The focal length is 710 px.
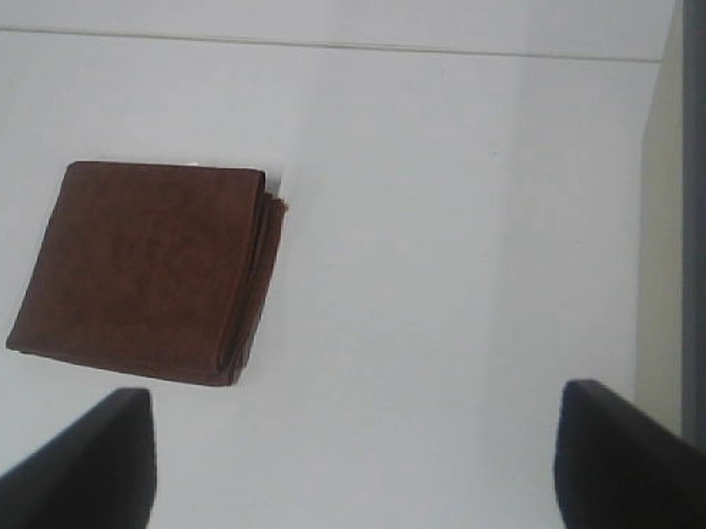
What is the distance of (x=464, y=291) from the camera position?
0.482 metres

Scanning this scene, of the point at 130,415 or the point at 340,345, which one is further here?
the point at 340,345

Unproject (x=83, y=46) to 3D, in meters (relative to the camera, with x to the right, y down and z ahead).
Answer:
(-0.234, -0.190, 0.621)

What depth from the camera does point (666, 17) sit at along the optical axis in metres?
0.531

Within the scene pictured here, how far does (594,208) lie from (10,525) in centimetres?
46.0

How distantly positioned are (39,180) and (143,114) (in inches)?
3.87

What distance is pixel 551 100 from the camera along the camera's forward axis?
0.523 m

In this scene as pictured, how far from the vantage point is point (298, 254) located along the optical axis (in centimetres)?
51.3

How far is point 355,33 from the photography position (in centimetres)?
57.6

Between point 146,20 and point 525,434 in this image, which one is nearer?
point 525,434

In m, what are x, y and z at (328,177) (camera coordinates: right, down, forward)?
(-0.018, -0.065, 0.532)

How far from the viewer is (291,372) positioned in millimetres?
483

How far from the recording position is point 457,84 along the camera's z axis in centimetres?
54.2

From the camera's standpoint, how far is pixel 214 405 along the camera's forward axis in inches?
19.04

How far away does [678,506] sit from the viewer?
0.275ft

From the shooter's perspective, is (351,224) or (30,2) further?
(30,2)

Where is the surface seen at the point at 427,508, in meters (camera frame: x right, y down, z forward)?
(0.045, 0.148, 0.437)

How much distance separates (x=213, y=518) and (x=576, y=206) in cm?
31.6

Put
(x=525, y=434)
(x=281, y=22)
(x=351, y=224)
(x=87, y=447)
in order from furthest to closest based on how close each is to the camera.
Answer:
(x=281, y=22), (x=351, y=224), (x=525, y=434), (x=87, y=447)

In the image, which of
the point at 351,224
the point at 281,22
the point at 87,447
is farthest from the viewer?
the point at 281,22

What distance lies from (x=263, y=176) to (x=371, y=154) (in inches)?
3.25

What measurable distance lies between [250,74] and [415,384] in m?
0.288

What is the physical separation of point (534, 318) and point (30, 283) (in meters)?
0.359
